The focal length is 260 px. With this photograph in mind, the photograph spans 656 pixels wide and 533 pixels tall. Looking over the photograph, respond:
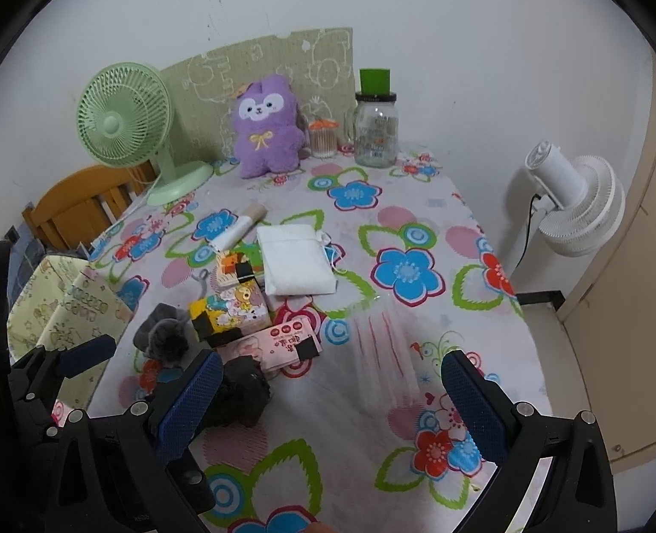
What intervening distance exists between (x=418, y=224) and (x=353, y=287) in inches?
5.49

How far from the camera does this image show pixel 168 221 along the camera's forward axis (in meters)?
0.41

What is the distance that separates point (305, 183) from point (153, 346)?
13.74 inches

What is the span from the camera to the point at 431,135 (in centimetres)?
53.4

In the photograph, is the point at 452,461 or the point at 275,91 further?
the point at 275,91

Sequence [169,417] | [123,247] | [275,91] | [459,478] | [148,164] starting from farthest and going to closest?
[148,164] > [275,91] > [123,247] > [459,478] > [169,417]

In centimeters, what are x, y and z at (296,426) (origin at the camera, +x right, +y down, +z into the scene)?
(-2.5, 12.4, 17.7)

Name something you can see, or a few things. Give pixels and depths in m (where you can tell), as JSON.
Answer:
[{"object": "table", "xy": [419, 369], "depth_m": 0.201}, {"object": "white fan", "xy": [577, 202]}]

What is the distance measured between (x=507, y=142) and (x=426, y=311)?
589 millimetres

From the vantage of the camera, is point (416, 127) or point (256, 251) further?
point (416, 127)

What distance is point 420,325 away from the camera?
0.23m

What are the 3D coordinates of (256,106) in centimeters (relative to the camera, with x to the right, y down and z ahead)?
(-13.7, -31.0, 42.6)

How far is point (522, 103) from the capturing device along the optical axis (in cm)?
42.4

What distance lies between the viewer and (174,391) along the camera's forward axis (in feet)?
0.23

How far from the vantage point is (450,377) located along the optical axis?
95 millimetres

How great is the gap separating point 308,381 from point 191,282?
0.20 metres

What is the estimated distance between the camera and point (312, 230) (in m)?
0.29

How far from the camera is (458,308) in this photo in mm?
239
